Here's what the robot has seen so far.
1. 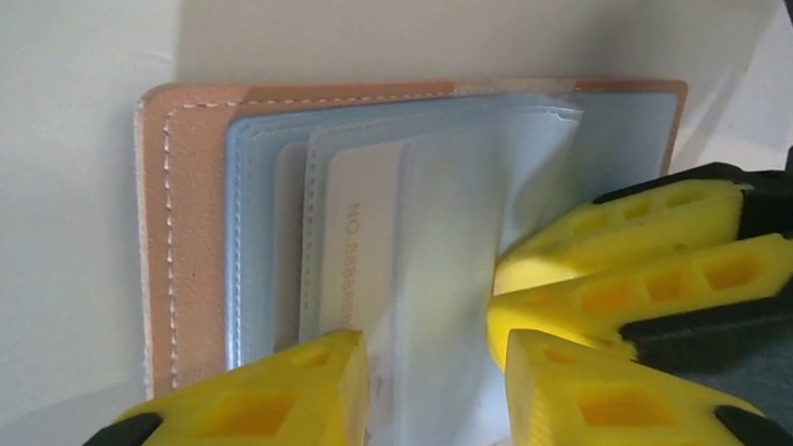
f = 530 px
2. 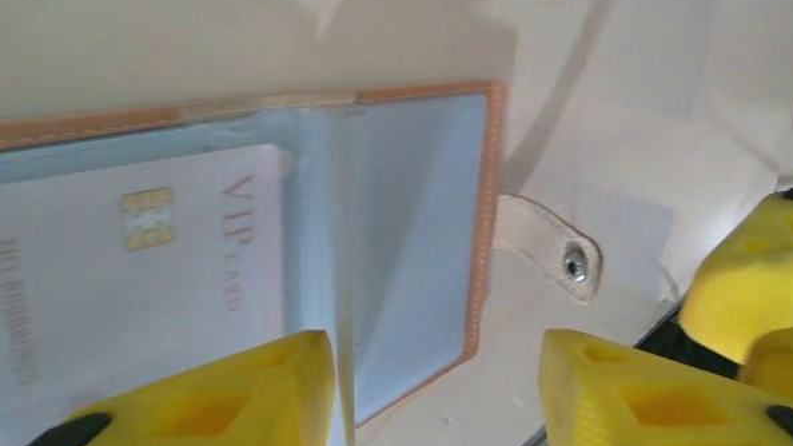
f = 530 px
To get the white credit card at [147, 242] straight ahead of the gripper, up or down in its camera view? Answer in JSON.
{"result": "up"}

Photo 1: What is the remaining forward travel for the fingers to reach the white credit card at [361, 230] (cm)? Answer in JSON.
{"result_cm": 1.3}

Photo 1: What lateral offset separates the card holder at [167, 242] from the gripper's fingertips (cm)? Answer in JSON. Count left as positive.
{"left_cm": 4.2}

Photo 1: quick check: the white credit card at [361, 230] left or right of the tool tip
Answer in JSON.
{"result": "left"}

